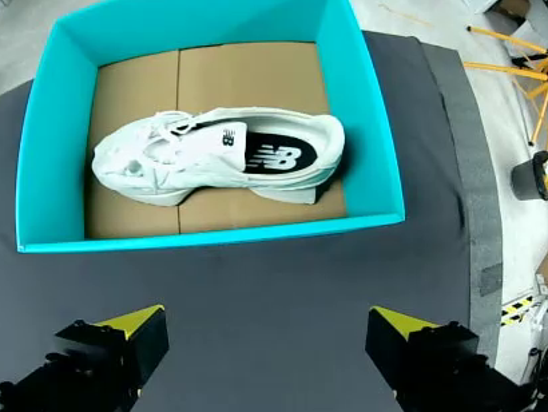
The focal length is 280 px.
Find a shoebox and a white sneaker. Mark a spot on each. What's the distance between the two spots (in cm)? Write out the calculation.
Shoebox: pixel (259, 39), depth ≈ 36.7 cm
White sneaker: pixel (278, 153), depth ≈ 30.4 cm
Offset in the image plane ≈ 19.4 cm
Depth offset = 36.7 - 30.4 = 6.3 cm
Total distance = √(offset in the image plane² + depth offset²) = √(19.4² + 6.3²) = 20.4 cm
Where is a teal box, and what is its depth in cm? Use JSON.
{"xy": [254, 7], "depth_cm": 29.6}
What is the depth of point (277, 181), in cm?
26.9
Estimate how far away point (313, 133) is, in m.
0.288
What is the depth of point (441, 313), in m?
0.347
